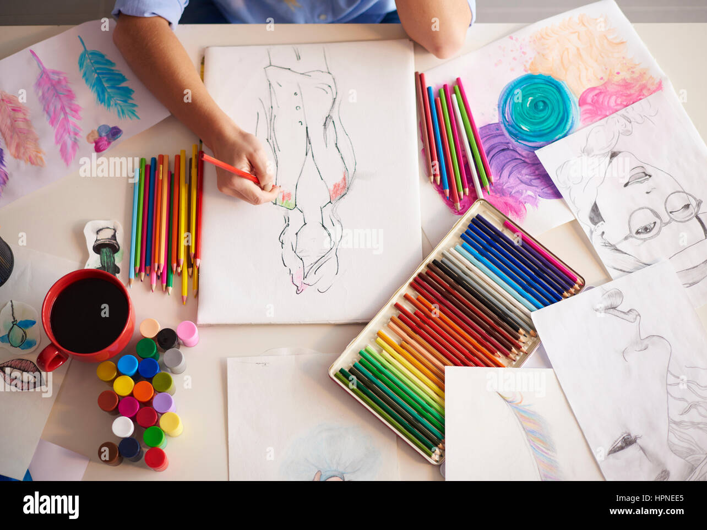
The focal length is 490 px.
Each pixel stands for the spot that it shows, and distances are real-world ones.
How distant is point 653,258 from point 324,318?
532mm

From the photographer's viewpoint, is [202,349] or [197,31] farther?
[197,31]

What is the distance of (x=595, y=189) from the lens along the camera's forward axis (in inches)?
32.4

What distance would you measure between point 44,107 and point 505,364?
895 millimetres

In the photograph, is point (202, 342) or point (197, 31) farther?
point (197, 31)

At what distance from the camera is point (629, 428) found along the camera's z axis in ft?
2.35

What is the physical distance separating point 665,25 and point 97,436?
1200mm

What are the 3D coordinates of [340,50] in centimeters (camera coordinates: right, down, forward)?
(-2, -39, 89)

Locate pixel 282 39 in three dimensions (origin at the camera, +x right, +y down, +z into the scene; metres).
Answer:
(-0.13, -0.41, 0.91)

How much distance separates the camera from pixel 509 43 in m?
0.90

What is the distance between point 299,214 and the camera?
0.80m

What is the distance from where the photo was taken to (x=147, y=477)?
707 millimetres

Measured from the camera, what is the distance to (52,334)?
674 millimetres

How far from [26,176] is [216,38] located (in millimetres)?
412

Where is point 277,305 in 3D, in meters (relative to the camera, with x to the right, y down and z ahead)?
(-0.12, 0.06, 0.77)

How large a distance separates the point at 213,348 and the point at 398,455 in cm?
32

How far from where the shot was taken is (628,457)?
708mm

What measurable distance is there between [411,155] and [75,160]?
58 cm

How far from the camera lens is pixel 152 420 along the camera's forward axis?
699mm

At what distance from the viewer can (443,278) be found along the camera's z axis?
2.50 feet
